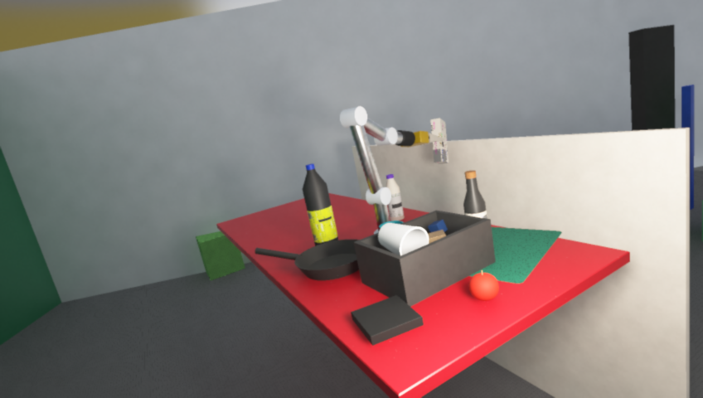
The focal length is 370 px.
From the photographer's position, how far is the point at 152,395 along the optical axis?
213.8 cm

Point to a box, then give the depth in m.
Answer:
(386, 319), 0.784 m

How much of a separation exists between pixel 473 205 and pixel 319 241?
54.5 centimetres

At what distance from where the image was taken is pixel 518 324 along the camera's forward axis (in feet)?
2.396

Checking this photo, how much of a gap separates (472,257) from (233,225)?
4.732 ft

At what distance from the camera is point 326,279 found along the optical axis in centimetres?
108.5

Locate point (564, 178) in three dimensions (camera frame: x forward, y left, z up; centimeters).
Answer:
(129.0, -73.3, 7.0)

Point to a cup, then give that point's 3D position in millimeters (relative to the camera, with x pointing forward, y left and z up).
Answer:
[396,235], at (896, -108, -86)

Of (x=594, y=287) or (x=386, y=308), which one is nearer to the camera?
(x=386, y=308)

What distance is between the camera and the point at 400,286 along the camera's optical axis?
33.63 inches

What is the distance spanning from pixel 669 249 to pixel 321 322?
39.87 inches

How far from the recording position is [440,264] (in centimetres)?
89.1

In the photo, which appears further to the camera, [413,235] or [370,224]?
[370,224]

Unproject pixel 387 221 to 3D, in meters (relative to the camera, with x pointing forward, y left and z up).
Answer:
(1.298, -0.125, -0.079)

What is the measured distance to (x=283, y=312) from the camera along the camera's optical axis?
280.5 centimetres

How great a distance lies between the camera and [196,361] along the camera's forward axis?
237.9 centimetres

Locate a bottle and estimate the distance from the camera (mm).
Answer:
[395,200], 1510 mm

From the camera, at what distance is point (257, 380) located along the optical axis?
6.841 feet

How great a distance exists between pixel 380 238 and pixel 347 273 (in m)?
0.190

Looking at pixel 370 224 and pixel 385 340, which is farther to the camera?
pixel 370 224
